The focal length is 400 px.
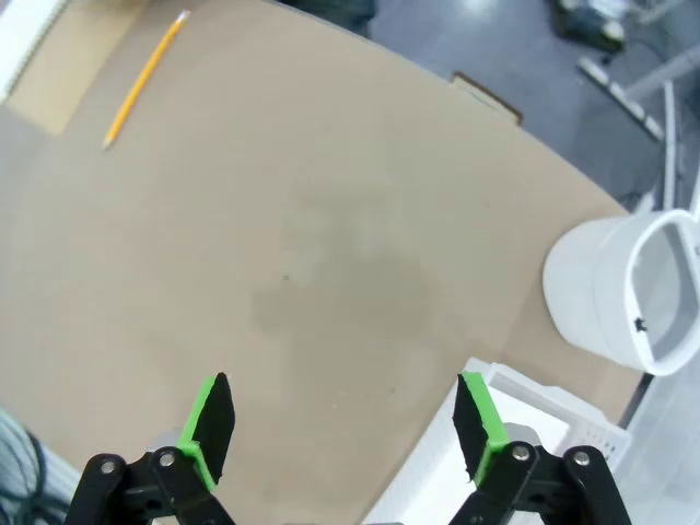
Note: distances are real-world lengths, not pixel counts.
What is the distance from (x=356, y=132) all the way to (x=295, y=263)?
13.8cm

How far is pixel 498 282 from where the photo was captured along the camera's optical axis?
38.3 centimetres

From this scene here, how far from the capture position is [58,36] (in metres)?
0.338

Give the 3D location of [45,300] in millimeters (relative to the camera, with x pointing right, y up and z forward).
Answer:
(-345, -32, 355)

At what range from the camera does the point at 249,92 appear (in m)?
0.360

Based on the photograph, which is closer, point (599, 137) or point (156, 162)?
point (156, 162)

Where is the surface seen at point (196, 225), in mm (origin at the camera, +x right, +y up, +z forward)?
(-149, 44, 363)

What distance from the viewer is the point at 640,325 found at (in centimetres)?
25.7

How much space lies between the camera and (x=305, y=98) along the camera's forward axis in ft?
1.195

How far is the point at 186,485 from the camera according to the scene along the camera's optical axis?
0.080 meters

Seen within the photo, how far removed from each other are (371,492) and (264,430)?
0.135 metres

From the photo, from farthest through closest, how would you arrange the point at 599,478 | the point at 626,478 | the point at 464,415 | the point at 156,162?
1. the point at 626,478
2. the point at 156,162
3. the point at 464,415
4. the point at 599,478

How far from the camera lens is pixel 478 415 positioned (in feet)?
0.351

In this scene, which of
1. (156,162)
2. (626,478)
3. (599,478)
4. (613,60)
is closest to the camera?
(599,478)

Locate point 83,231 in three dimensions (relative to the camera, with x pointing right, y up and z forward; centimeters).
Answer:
(-28.4, 4.3, 35.5)

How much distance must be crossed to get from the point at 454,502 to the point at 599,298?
277 millimetres

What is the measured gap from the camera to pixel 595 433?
0.372m

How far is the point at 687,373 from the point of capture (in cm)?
111.7

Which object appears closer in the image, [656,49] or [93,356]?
[93,356]

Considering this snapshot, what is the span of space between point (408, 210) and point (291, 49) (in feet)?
0.671

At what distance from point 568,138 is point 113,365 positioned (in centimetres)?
153.6

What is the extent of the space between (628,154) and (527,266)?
1.420 metres

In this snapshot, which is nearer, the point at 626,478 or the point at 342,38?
the point at 342,38
